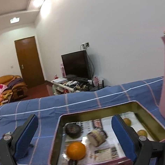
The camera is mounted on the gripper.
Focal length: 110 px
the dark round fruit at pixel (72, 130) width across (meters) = 0.037
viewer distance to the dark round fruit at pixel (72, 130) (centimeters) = 22.6
